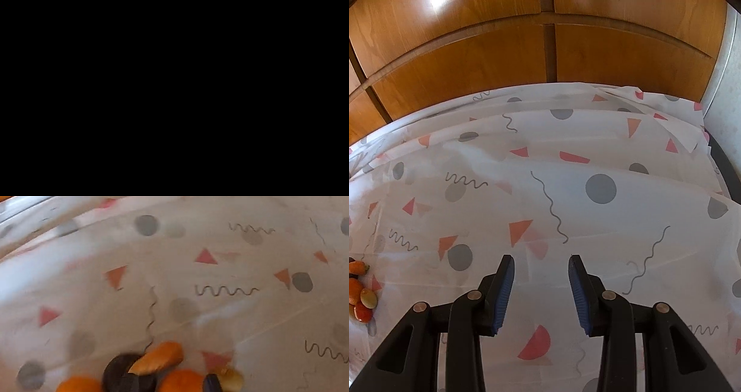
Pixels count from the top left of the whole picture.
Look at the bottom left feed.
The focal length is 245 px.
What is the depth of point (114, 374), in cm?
17.8
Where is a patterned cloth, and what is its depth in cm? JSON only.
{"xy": [250, 286], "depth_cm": 25.5}
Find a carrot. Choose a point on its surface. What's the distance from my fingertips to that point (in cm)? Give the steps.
Where the fingertips would meet: pixel (168, 379), depth ≈ 13.1 cm
Carrot: pixel (158, 357), depth ≈ 18.2 cm
Forward = object depth - fingertip depth = 18.2 - 13.1 = 5.1 cm
Right of the fingertips ≈ -0.8 cm
Down from the fingertips ≈ -0.4 cm
Straight-line distance = sqrt(forward^2 + right^2 + down^2) = sqrt(5.1^2 + (-0.8)^2 + (-0.4)^2) = 5.2 cm
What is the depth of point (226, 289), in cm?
25.2
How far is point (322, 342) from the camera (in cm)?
22.0
